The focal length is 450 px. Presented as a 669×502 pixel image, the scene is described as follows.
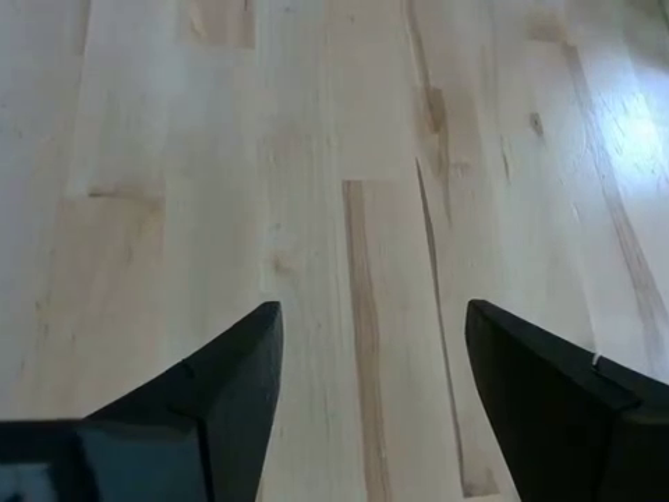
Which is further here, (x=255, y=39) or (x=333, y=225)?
(x=255, y=39)

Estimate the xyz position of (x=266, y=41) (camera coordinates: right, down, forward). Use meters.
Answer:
(-0.038, -0.119, 0.256)

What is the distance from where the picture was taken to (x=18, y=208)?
201 mm

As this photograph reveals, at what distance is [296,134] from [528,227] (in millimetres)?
138

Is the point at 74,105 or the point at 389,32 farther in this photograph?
the point at 389,32

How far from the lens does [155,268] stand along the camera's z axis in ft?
0.670

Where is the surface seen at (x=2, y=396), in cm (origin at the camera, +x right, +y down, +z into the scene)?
(-12.9, 5.7, 17.7)

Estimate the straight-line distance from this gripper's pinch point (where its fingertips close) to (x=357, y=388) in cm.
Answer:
10.6

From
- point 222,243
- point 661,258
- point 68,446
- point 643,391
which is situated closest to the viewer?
point 68,446

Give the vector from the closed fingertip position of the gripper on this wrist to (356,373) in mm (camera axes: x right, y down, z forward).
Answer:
(-2, 38, 98)

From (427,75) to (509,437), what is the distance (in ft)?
0.769

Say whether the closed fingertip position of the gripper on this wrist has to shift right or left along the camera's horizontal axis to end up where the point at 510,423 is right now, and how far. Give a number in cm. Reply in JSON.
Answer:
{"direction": "right", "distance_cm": 2.1}

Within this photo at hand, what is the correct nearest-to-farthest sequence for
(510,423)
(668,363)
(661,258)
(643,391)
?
(643,391) < (510,423) < (668,363) < (661,258)

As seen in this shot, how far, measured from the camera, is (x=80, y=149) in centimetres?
21.4

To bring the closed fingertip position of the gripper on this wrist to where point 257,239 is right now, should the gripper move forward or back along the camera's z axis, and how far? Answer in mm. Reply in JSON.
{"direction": "forward", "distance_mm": 109}

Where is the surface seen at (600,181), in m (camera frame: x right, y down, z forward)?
(0.162, -0.042, 0.272)

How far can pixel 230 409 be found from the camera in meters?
0.069

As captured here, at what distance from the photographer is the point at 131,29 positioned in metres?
0.241

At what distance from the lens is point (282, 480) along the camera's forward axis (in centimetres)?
18.7

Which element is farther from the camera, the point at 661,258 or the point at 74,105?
the point at 661,258

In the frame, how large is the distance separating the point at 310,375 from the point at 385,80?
0.564 feet

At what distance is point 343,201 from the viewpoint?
23.4 cm

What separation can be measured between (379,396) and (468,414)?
0.044 m

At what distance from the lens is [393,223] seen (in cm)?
23.5

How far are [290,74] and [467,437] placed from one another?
208mm

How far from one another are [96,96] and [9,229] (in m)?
0.076

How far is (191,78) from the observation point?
23.9 cm
